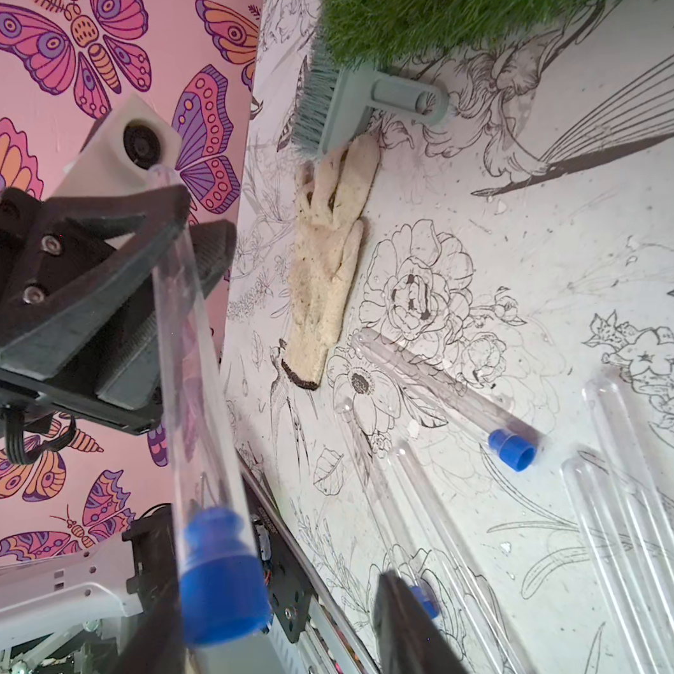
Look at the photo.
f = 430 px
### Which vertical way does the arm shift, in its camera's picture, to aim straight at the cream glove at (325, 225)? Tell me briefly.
In the picture, up.

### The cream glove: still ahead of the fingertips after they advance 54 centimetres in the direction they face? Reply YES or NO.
NO

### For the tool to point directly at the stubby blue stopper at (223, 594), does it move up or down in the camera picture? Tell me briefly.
In the picture, up.

